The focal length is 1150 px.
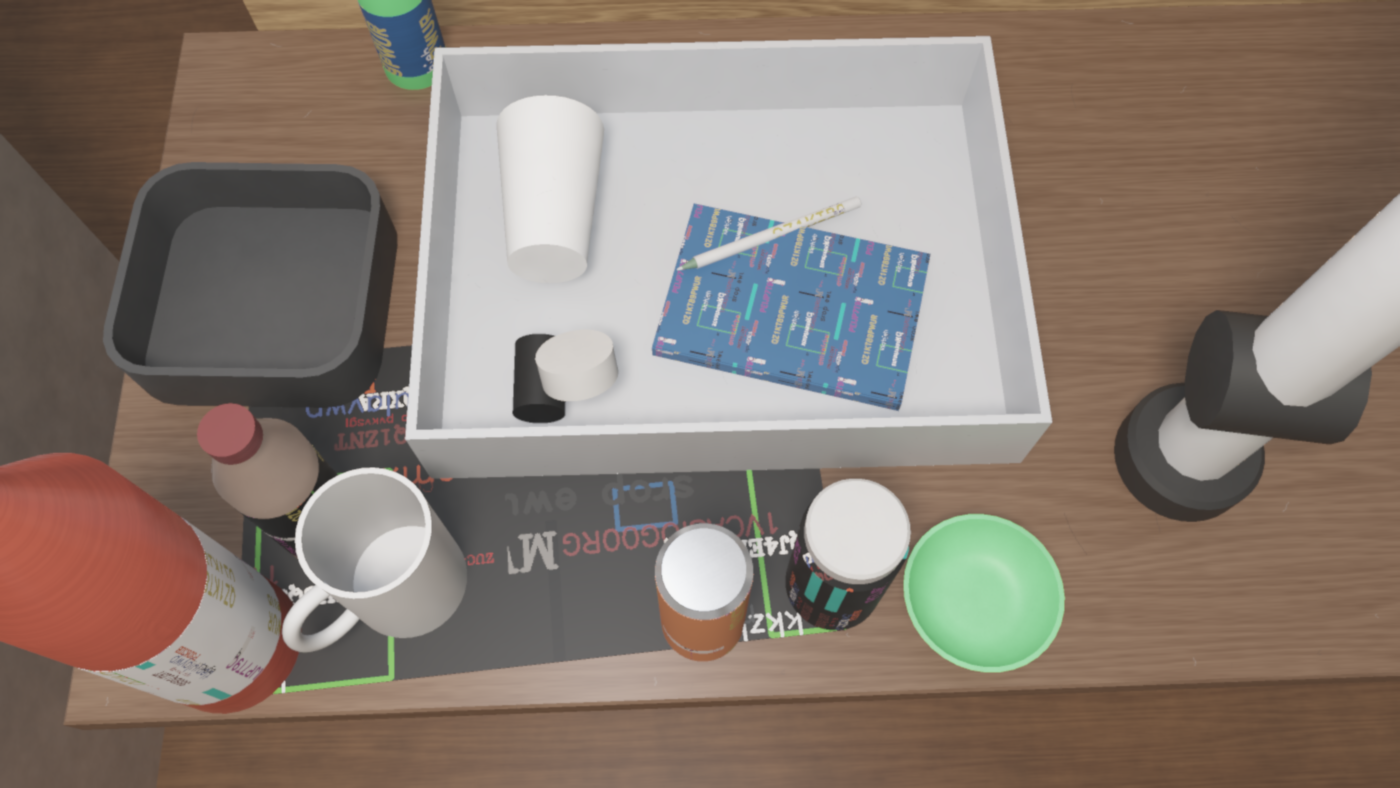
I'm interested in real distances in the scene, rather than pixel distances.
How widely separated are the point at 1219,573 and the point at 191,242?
0.756 meters

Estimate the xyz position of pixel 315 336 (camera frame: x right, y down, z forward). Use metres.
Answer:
(-0.272, -0.041, 0.816)

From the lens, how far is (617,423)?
79.1 centimetres

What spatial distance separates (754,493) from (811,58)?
0.321m

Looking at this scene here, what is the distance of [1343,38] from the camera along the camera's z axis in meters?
0.928

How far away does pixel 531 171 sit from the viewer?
2.581 ft

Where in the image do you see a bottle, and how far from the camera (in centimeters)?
[263, 469], 62.8 centimeters

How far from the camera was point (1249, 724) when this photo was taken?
4.439 ft

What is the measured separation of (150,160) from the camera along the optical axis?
5.430 feet

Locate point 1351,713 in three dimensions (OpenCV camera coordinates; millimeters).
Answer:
(769, 377, 1358)

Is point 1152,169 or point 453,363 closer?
point 453,363

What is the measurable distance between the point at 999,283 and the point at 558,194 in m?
0.311

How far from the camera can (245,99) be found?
2.954 ft

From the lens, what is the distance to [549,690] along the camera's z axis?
72.4cm

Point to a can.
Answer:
(703,590)

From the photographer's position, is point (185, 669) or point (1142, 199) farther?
point (1142, 199)

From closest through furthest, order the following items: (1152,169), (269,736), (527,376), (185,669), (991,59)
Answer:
(185,669), (527,376), (991,59), (1152,169), (269,736)

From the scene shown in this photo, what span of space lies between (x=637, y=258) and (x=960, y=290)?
0.235 m

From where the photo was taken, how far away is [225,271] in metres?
0.836
